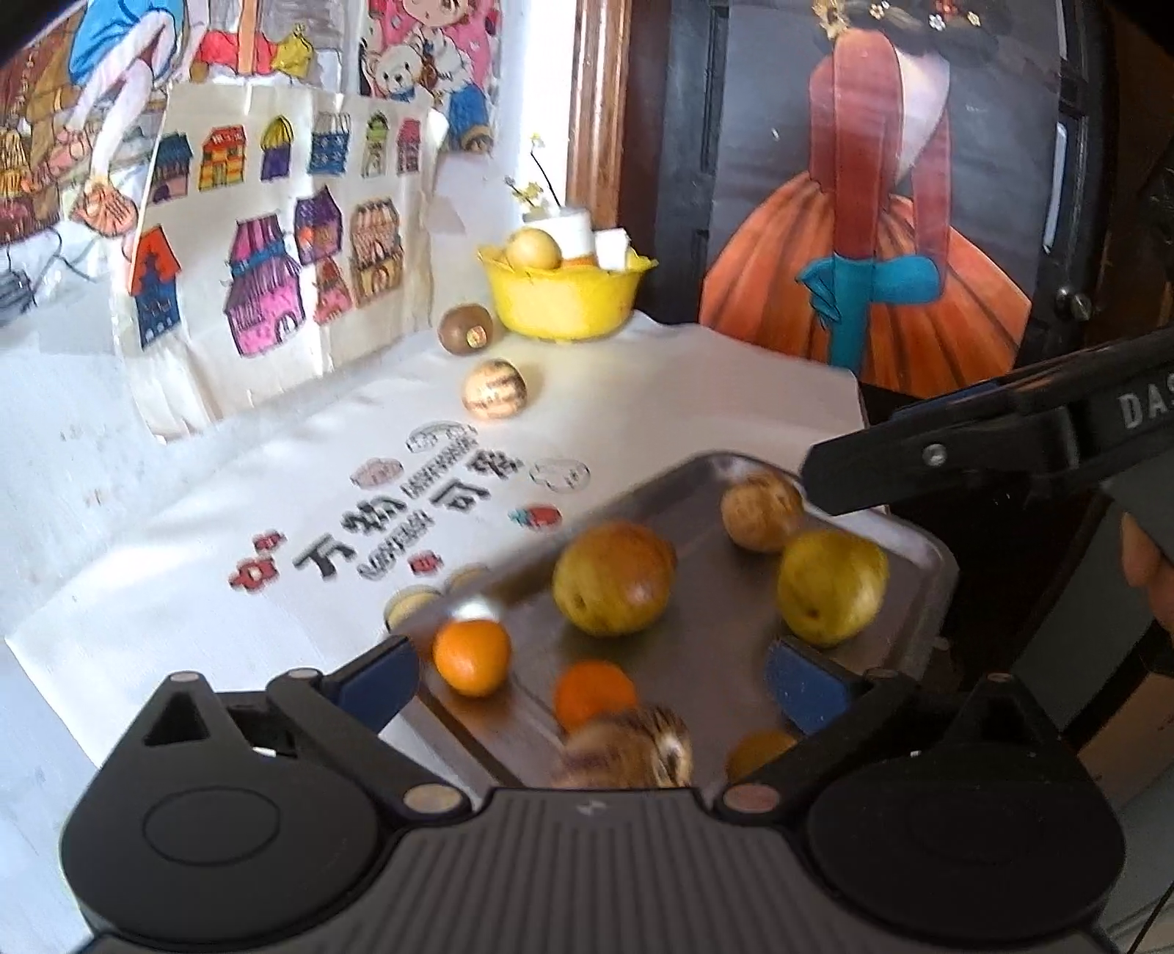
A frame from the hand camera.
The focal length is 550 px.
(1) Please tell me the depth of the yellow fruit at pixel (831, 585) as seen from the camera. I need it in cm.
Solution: 23.2 cm
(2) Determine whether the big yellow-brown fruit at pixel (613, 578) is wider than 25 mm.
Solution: yes
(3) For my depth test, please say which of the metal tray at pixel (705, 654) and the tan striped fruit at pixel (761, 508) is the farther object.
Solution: the tan striped fruit
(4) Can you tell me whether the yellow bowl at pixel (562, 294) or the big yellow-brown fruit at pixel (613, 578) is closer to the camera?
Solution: the big yellow-brown fruit
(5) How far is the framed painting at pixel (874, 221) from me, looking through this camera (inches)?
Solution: 28.3 in
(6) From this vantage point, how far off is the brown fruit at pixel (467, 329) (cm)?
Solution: 56.2 cm
